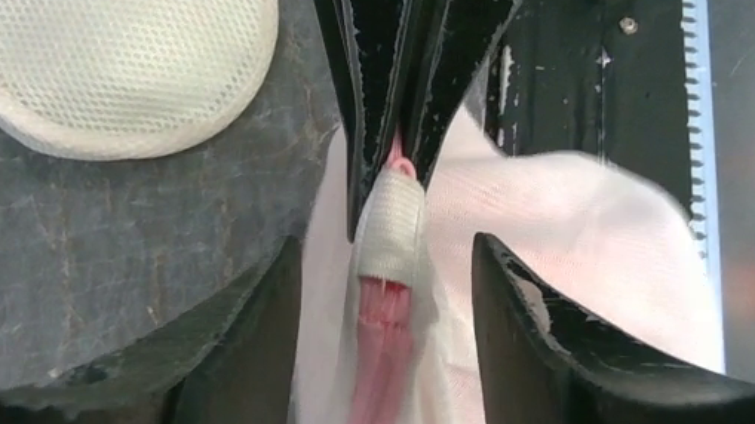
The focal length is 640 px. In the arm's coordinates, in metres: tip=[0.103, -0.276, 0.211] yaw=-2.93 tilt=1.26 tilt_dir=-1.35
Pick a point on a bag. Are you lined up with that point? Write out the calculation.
Bag: pixel (594, 227)
Where the gripper would land if lowered straight down: (384, 249)
Gap right in the picture ≈ 0.067 m
Gap up in the picture ≈ 0.022 m
Picture right, in the arm's axes = (cos(yaw), sin(yaw)) = (cos(-2.93), sin(-2.93)) = (-0.978, -0.210)
Picture up, in the arm's axes = (-sin(yaw), cos(yaw)) = (0.210, -0.978)
Move = gap right × picture right + gap up × picture up = 0.067 × (-0.978, -0.210) + 0.022 × (0.210, -0.978) = (-0.061, -0.036) m
Target = tip + move = (0.103, -0.276) + (-0.061, -0.036) = (0.042, -0.312) m
Length of the move = √((-0.061)² + (-0.036)²) = 0.071 m
Lined up (within 0.02 m)? 0.071 ≥ 0.02, so no
